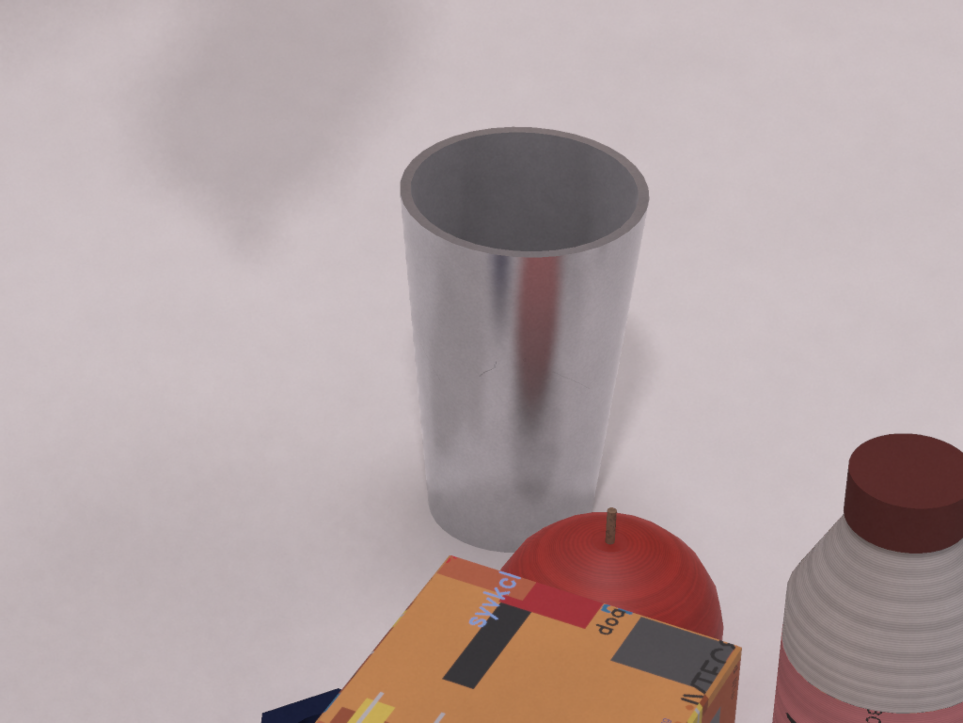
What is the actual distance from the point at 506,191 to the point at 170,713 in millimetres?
178

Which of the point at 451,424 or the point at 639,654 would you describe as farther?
the point at 451,424

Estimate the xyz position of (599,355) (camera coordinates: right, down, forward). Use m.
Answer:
(0.033, -0.002, 0.942)

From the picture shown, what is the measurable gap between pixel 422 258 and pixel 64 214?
0.229 m

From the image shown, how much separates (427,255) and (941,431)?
0.196 m

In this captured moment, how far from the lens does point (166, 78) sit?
3.925 feet

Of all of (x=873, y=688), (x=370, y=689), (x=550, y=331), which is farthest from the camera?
(x=550, y=331)

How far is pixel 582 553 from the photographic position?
884 millimetres

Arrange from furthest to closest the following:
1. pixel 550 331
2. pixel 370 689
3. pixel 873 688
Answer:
pixel 550 331 → pixel 873 688 → pixel 370 689

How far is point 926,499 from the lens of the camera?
0.789m

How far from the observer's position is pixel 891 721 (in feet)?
2.647

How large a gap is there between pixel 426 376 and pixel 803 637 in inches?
7.18

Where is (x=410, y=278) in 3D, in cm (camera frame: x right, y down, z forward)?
(-2.0, -2.3, 94.2)

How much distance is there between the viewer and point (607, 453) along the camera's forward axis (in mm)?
1019

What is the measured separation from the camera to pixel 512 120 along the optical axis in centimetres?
118.0

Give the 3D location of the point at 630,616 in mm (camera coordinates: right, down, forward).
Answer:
(30, 52, 691)

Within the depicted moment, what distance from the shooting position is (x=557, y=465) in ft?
3.147

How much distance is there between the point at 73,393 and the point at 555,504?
0.163 metres

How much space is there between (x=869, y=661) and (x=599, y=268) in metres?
0.164

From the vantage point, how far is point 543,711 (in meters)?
0.665

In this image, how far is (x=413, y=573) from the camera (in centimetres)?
96.7

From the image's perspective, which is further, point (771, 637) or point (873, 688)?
point (771, 637)
